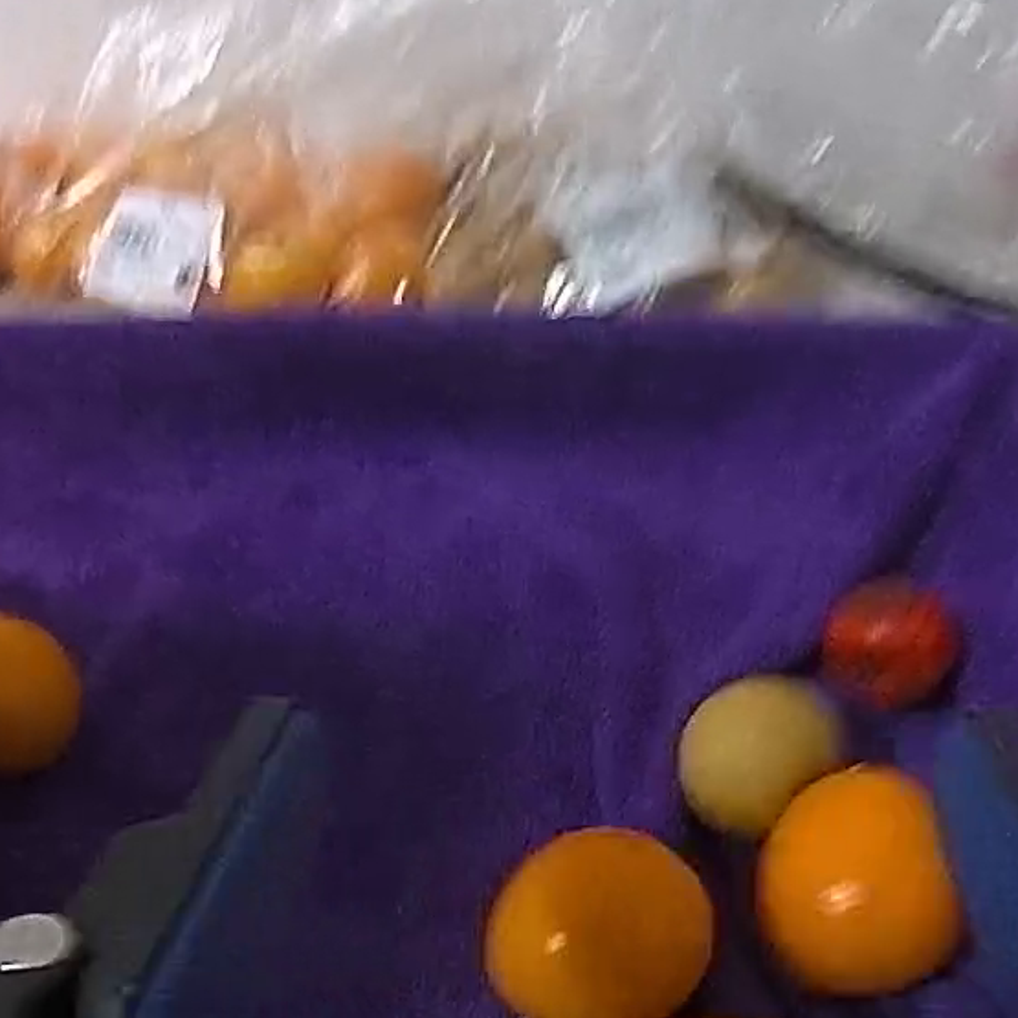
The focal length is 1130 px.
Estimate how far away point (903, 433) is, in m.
0.246
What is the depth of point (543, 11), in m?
0.354
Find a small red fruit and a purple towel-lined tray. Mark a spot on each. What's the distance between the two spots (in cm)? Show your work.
Small red fruit: at (890, 642), depth ≈ 20.1 cm
Purple towel-lined tray: at (503, 553), depth ≈ 24.7 cm
Gap in the image plane ≈ 7.7 cm
Depth gap = 24.7 - 20.1 = 4.6 cm
Total distance = √(gap in the image plane² + depth gap²) = √(7.7² + 4.6²) = 9.0 cm
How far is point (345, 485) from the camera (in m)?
0.270
